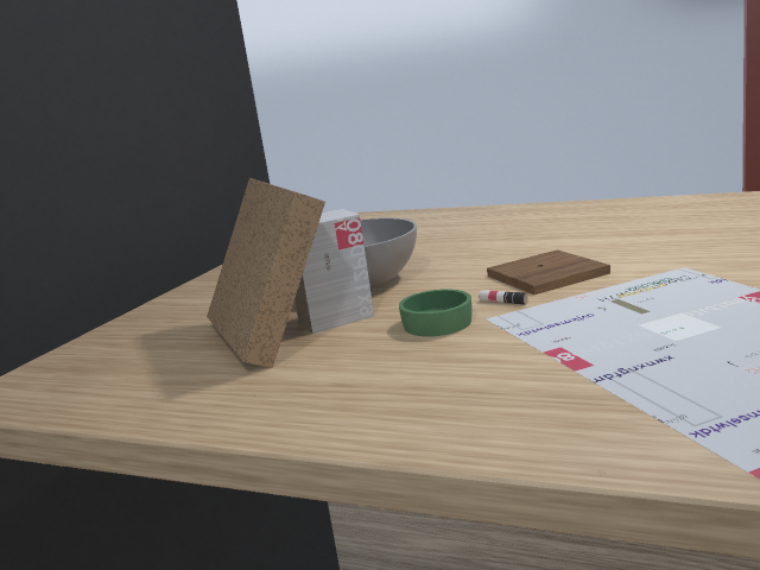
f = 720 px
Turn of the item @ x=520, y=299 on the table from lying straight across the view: 33 deg
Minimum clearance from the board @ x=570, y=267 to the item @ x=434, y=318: 7 cm
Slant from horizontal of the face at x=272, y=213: 62 deg
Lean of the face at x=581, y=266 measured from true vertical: 88 deg
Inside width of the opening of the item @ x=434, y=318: 6 cm
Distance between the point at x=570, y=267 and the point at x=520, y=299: 9 cm
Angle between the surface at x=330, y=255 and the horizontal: 90 deg
